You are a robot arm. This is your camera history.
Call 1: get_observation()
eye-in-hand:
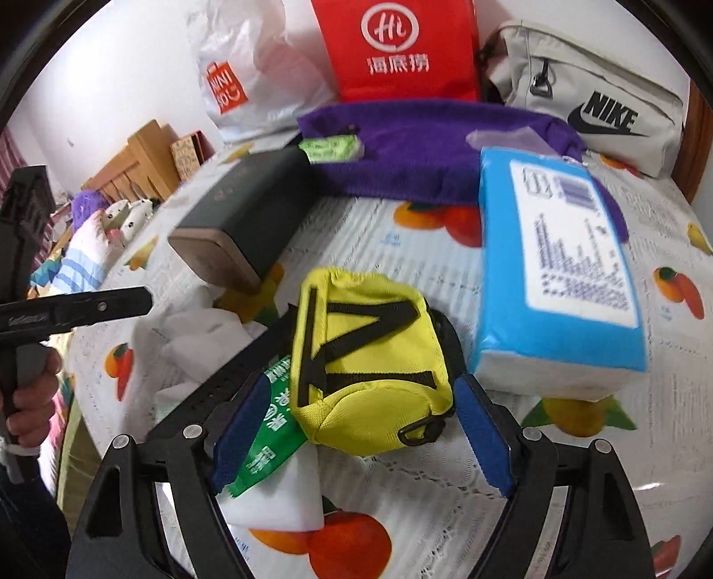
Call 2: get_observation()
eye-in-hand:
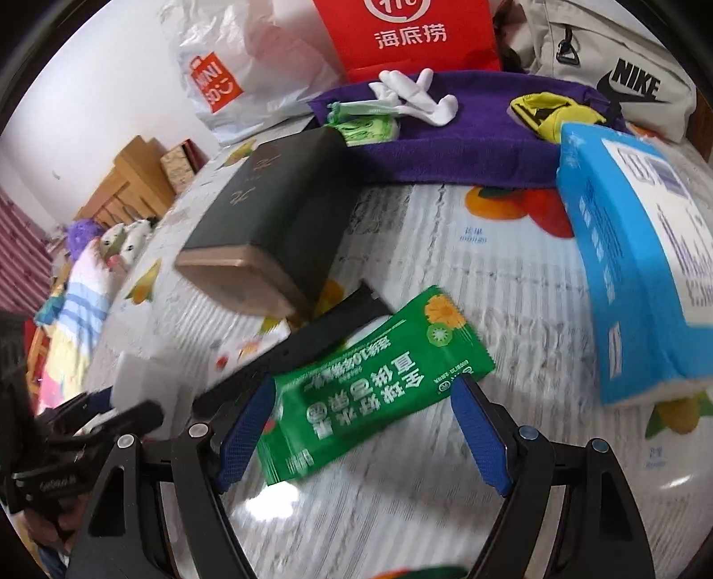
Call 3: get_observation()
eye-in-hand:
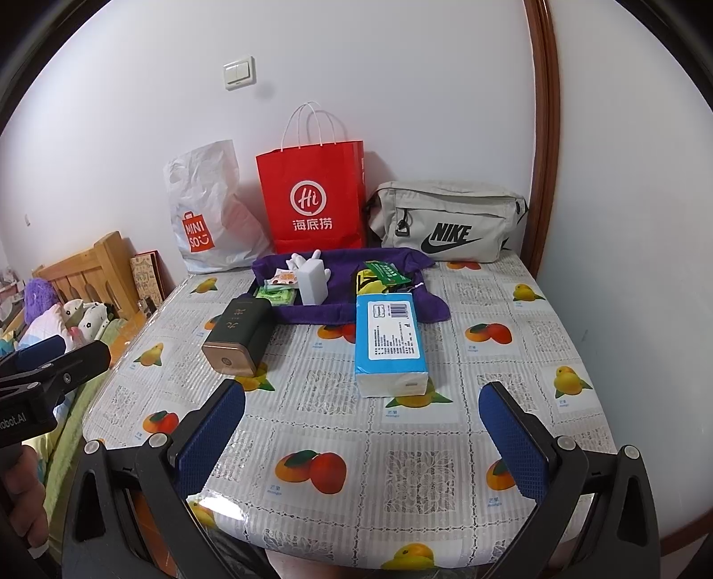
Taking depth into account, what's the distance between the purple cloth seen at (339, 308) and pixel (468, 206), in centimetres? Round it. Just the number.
38

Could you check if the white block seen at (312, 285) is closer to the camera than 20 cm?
no

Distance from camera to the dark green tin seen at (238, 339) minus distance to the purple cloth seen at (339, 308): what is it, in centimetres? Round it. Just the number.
-9

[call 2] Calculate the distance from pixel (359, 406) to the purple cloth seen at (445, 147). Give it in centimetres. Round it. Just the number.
17

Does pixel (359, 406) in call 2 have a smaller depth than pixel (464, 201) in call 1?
yes

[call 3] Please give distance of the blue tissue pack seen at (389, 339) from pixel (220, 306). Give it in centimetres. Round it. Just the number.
39

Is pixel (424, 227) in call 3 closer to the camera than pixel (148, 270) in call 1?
no

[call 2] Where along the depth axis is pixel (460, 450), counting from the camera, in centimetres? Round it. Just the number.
10

